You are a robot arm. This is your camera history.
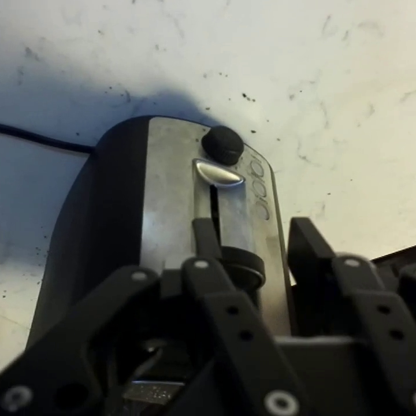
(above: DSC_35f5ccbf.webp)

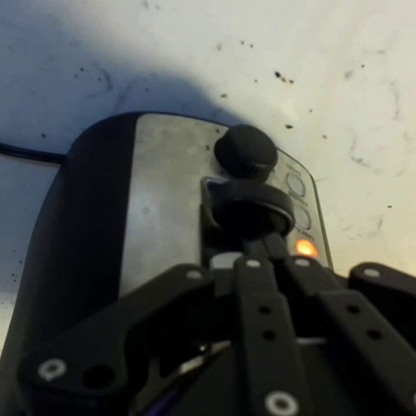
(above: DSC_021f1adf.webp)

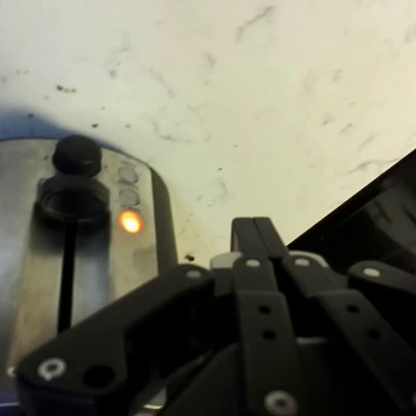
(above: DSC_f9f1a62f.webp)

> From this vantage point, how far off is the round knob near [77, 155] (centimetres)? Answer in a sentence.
The distance from the camera to the round knob near [77, 155] comes out to 25.9cm.
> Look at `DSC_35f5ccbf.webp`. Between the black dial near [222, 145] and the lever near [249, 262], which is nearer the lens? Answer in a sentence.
Of the lever near [249, 262] and the black dial near [222, 145], the lower depth value goes to the lever.
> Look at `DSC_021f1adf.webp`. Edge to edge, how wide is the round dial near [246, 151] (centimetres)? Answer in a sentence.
The real-world width of the round dial near [246, 151] is close to 2.7cm.
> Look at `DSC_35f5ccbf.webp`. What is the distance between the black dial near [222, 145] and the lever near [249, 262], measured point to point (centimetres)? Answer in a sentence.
The lever near [249, 262] lies at a distance from the black dial near [222, 145] of about 9.1cm.
